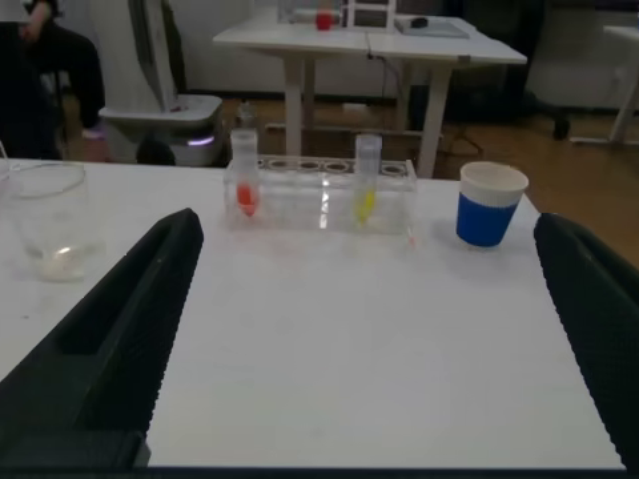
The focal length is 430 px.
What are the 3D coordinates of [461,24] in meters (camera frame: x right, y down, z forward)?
(0.746, -1.128, 2.238)

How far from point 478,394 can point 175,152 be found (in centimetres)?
215.6

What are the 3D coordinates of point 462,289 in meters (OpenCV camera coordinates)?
(0.160, 0.056, 0.476)

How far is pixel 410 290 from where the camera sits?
473mm

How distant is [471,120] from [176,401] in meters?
3.189

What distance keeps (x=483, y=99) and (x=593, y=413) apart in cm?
304.8

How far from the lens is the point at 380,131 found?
2.882 m

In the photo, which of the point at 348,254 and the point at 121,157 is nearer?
the point at 348,254

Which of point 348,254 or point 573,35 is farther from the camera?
point 573,35

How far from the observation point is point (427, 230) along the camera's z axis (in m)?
0.574

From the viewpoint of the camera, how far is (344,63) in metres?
3.357

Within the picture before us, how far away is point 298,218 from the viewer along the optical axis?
57.2 cm

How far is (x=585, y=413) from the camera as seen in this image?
348 mm

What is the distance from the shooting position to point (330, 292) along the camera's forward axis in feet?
1.548

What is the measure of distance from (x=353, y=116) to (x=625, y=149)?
182.8 centimetres

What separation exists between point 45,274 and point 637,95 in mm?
3274

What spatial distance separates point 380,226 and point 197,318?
0.846ft

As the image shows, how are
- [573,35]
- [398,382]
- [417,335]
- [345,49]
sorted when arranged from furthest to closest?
[573,35]
[345,49]
[417,335]
[398,382]

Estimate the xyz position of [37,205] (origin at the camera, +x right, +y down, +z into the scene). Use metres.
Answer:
(-0.272, -0.033, 0.427)

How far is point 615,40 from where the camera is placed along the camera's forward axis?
3.091m

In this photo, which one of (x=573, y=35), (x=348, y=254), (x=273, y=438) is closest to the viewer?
(x=273, y=438)

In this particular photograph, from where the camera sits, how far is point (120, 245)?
536mm

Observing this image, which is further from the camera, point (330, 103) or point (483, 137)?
point (330, 103)
